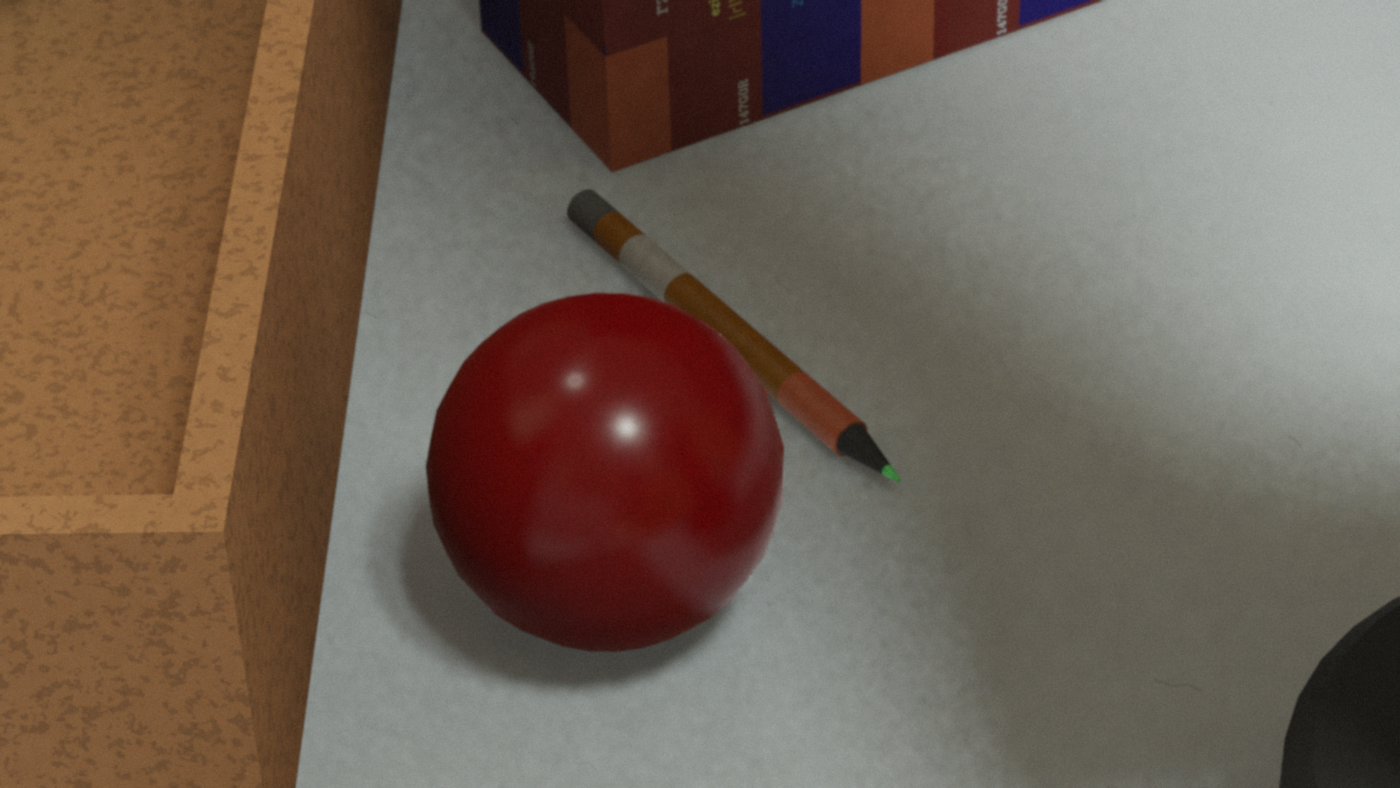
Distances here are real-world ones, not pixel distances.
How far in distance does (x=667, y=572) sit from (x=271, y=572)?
0.060 m

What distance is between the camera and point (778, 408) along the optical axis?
1.994ft

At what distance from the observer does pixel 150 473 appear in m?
0.594

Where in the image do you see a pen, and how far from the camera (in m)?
[719, 315], 0.617 m

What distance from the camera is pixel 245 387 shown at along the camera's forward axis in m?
0.498

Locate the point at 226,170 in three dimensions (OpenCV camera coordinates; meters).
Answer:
(-0.090, -0.042, 0.661)

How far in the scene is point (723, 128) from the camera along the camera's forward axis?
0.669 meters

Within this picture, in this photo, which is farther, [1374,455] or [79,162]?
[79,162]

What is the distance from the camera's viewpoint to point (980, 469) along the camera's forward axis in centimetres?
59.4

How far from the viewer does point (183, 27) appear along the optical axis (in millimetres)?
698

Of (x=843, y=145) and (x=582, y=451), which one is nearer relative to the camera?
(x=582, y=451)

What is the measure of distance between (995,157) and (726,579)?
0.500 feet

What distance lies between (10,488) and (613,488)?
124 millimetres

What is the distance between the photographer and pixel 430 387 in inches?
24.20

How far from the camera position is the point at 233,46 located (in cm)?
69.3

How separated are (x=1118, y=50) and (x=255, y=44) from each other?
17.1 cm

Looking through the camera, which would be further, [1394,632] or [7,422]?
[7,422]

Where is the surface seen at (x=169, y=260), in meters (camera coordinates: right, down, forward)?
(-0.097, -0.024, 0.640)
